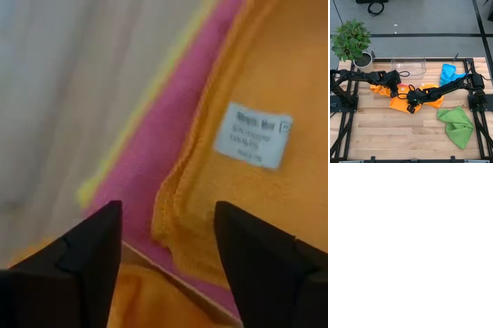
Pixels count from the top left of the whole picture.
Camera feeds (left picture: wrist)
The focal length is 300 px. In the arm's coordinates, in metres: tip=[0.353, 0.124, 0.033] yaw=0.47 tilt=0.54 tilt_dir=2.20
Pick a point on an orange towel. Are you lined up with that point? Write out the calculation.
Orange towel: pixel (172, 210)
Going straight down, the gripper lands at: (175, 218)
Error right in the image ≈ 0.000 m
Error up in the image ≈ 0.004 m
Image right, in the arm's axes = (cos(yaw), sin(yaw)) = (cos(0.47), sin(0.47)) = (0.892, 0.453)
Image up, in the arm's axes = (-sin(yaw), cos(yaw)) = (-0.453, 0.892)
Move = error right × image right + error up × image up = 0.000 × (0.892, 0.453) + 0.004 × (-0.453, 0.892) = (-0.002, 0.004) m
New position = tip + move = (0.353, 0.124) + (-0.002, 0.004) = (0.351, 0.128) m
Distance to move = √((-0.002)² + 0.004²) = 0.004 m
Lined up (within 0.02 m)? 0.004 < 0.02, so yes
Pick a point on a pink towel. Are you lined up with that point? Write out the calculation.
Pink towel: pixel (159, 128)
Going straight down, the gripper lands at: (175, 218)
Error right in the image ≈ -0.006 m
Error up in the image ≈ 0.043 m
Image right, in the arm's axes = (cos(yaw), sin(yaw)) = (cos(0.47), sin(0.47)) = (0.892, 0.453)
Image up, in the arm's axes = (-sin(yaw), cos(yaw)) = (-0.453, 0.892)
Move = error right × image right + error up × image up = -0.006 × (0.892, 0.453) + 0.043 × (-0.453, 0.892) = (-0.025, 0.036) m
New position = tip + move = (0.353, 0.124) + (-0.025, 0.036) = (0.328, 0.160) m
Distance to move = √((-0.025)² + 0.036²) = 0.044 m
Lined up (within 0.02 m)? 0.044 ≥ 0.02, so no
